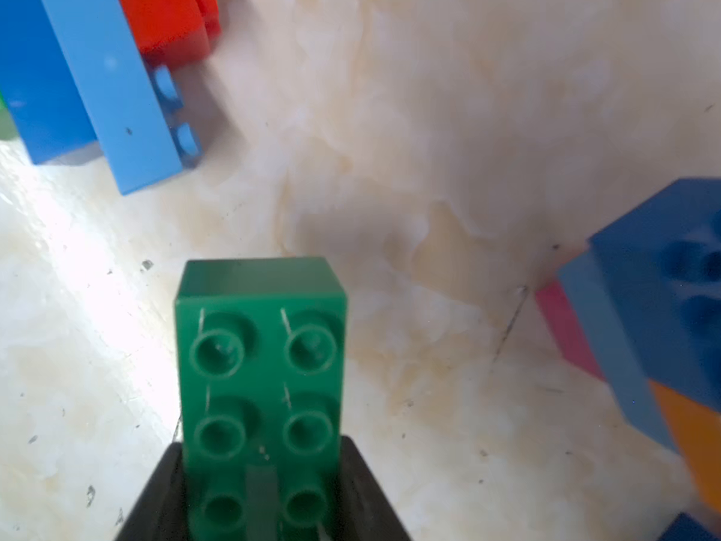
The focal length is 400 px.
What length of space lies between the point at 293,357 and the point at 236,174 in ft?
0.261

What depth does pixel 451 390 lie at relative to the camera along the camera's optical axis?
178 millimetres

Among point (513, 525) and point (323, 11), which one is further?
point (513, 525)

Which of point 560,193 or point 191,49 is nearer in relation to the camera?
point 191,49

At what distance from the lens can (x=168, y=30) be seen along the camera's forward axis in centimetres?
9.4

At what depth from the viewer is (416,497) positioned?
183mm

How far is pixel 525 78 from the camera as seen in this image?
162 mm

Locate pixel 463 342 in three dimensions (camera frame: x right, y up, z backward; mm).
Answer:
(37, -25, -175)

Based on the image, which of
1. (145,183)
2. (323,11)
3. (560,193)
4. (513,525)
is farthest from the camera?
(513,525)

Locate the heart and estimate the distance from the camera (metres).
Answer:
[26,11], 0.081 metres

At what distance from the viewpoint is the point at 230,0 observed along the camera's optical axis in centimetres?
12.4

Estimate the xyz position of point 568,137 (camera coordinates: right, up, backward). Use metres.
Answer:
(0.075, 0.047, -0.172)

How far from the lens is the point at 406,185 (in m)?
0.155

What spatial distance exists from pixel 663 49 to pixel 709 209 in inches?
3.34

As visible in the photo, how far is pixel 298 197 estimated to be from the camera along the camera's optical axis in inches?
5.65

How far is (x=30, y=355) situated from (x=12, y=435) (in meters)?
0.030

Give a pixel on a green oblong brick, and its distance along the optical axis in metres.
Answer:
[263, 374], 0.078 metres

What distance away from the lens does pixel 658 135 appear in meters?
0.183

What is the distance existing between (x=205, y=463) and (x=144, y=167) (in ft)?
0.230
